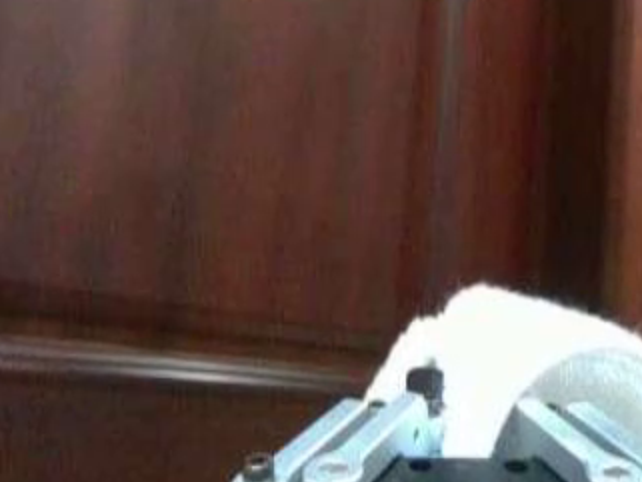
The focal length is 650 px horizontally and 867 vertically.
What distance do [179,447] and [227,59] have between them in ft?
0.778

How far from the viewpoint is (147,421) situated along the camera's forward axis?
0.534 m

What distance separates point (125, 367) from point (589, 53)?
49.5 cm

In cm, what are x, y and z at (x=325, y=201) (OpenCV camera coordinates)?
(0.6, -2.8, 58.9)

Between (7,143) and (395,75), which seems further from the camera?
(395,75)

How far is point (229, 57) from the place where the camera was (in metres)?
0.558

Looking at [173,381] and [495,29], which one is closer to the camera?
[173,381]

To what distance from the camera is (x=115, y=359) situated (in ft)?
1.729

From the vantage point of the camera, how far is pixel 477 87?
0.647 meters

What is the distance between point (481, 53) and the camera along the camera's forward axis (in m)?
0.649

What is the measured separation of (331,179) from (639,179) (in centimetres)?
29.5

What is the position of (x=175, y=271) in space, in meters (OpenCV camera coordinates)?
(-0.112, 0.016, 0.544)

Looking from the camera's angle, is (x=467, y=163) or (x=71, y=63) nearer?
(x=71, y=63)

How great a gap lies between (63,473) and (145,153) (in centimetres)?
18.4

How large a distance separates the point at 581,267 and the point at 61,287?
463mm

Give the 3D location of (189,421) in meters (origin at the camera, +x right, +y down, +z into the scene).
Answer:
(-0.100, 0.105, 0.545)

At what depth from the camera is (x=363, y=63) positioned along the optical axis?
60.2cm

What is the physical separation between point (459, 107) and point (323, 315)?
0.208 m

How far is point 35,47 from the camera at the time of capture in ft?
1.666

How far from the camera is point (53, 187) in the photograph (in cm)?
51.3

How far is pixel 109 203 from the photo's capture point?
52.6 centimetres
